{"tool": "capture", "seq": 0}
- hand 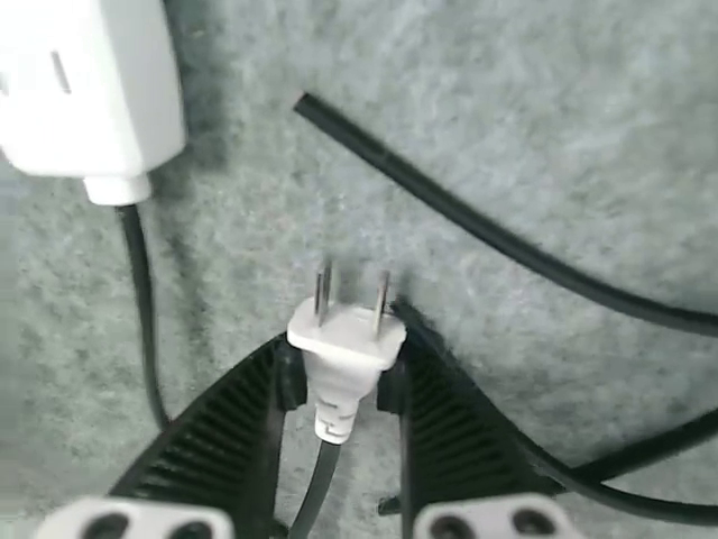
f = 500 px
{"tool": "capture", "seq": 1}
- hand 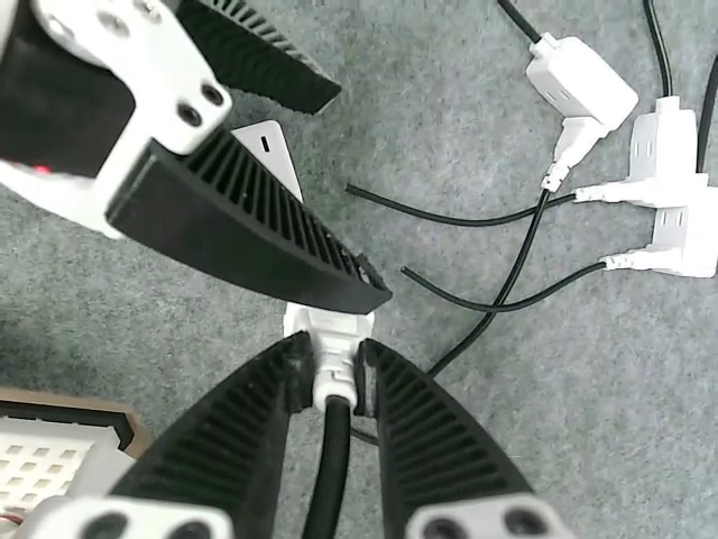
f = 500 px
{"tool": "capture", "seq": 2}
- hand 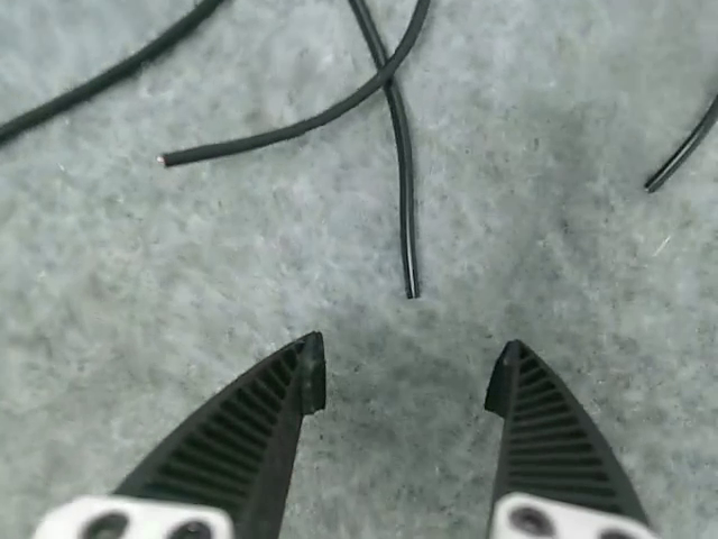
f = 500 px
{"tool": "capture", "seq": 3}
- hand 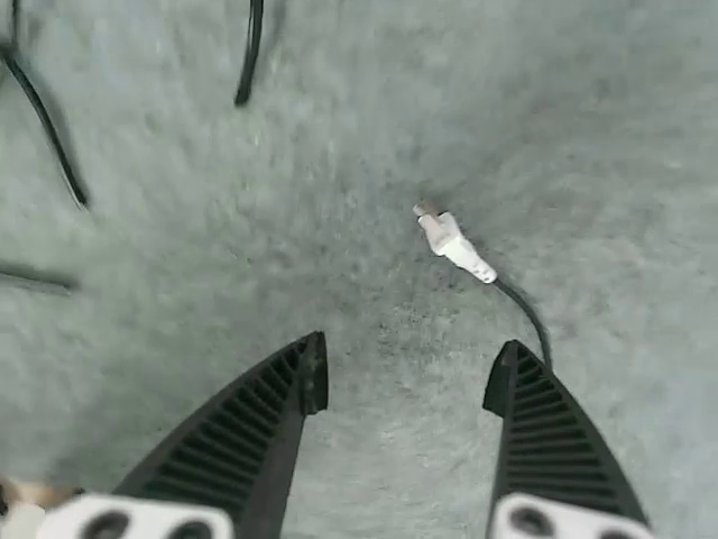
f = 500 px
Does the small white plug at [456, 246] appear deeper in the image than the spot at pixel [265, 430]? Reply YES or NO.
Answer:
YES
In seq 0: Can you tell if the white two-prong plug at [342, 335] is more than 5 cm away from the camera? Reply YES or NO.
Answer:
YES
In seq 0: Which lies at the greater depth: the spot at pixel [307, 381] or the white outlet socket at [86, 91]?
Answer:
The spot at pixel [307, 381]
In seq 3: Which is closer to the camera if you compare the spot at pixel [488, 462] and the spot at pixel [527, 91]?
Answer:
The spot at pixel [527, 91]
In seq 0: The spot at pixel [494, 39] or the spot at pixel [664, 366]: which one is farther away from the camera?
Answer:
The spot at pixel [664, 366]
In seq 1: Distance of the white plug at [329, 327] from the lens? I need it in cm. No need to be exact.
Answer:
14 cm
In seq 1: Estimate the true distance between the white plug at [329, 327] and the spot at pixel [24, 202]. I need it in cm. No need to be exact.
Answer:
17 cm
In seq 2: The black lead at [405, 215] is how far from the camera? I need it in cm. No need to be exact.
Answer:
14 cm
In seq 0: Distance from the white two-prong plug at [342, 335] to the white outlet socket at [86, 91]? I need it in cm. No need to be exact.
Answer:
6 cm
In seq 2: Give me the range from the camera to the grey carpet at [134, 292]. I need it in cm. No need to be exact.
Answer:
13 cm
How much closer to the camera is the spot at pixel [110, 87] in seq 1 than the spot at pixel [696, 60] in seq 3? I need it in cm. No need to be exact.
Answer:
16 cm
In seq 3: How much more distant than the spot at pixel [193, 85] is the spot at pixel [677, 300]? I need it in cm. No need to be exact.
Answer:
7 cm
